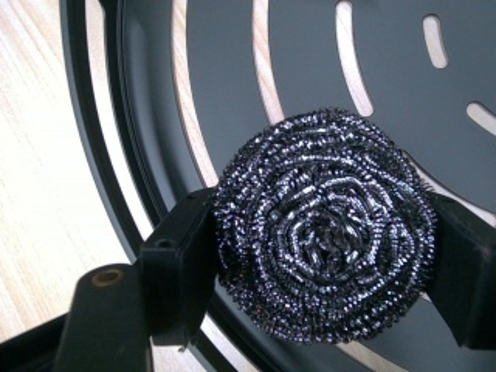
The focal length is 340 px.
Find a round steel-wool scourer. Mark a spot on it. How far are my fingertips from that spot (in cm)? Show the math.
Where the fingertips would meet: at (308, 205), depth ≈ 11.2 cm
Round steel-wool scourer: at (324, 213), depth ≈ 6.8 cm
Forward = object depth − fingertip depth = 6.8 − 11.2 = -4.4 cm
Right of the fingertips ≈ 0.0 cm
Down from the fingertips ≈ -0.1 cm
Total distance = √(forward² + right² + down²) = √((-4.4)² + 0.0² + (-0.1)²) = 4.4 cm
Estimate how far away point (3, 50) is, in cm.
17.3
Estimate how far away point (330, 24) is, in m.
0.160
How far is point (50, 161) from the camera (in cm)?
17.0
